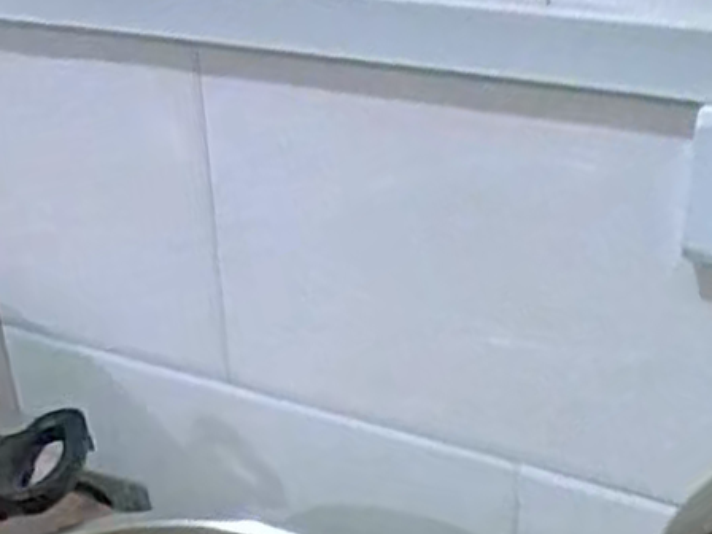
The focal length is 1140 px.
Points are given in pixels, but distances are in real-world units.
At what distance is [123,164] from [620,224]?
38.2 cm

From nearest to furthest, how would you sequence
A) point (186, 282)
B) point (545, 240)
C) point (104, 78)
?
1. point (545, 240)
2. point (104, 78)
3. point (186, 282)

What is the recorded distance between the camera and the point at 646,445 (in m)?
0.711

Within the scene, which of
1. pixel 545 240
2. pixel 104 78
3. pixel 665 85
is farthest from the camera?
pixel 104 78

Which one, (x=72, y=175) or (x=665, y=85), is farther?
(x=72, y=175)

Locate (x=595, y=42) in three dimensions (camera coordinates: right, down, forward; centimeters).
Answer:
(11.9, -11.2, 57.0)

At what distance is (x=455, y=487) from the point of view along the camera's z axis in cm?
80.6

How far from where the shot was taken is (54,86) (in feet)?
2.672

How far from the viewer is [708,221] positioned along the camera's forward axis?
1.969 ft

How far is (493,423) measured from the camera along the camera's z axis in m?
0.770

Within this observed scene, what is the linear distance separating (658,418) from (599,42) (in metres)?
0.250

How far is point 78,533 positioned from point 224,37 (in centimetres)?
32.1

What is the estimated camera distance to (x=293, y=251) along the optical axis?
784 mm

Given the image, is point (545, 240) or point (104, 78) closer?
point (545, 240)

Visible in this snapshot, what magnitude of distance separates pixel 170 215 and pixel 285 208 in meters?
0.124

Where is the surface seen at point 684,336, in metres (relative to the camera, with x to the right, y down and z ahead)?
(0.189, 0.040, 0.657)

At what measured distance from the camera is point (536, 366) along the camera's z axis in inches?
28.91

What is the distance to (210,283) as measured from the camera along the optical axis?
855 mm

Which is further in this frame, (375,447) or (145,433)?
(145,433)

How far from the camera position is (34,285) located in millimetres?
973

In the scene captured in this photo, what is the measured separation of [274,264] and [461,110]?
0.704 ft

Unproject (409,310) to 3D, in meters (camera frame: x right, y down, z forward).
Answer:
(0.036, 0.029, 0.764)

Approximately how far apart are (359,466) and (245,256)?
0.176 metres
